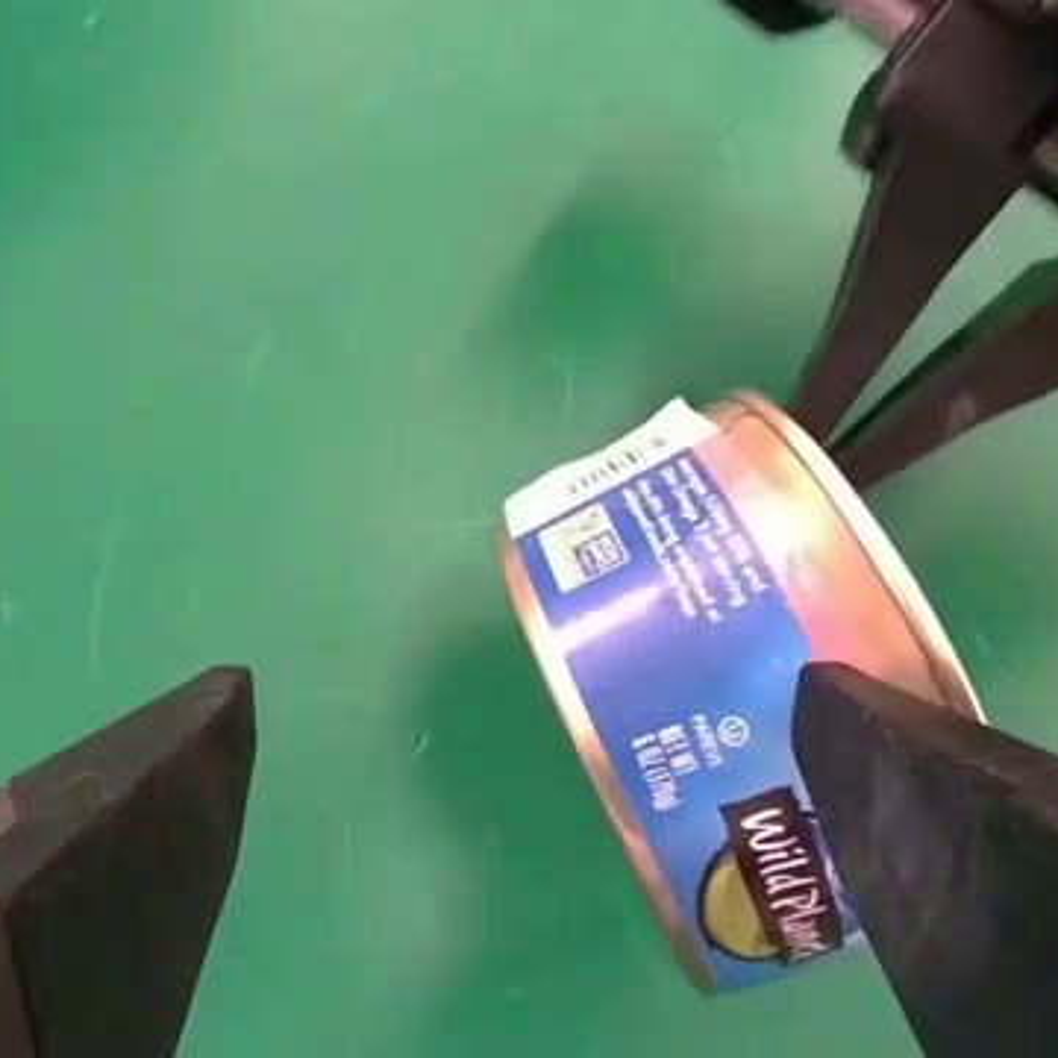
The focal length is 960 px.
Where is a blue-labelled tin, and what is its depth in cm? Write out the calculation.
Pixel: (730, 706)
Edge pixels: (579, 759), (921, 595)
Size in pixels = √((921 - 579)² + (759 - 595)²) = 379 px
Actual size ≈ 4.4 cm
Depth = focal length · actual size / size in pixels = 960 · 4.4 / 379 = 11.1 cm
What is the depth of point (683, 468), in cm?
12.5
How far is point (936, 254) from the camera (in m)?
0.159
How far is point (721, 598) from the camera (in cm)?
11.5
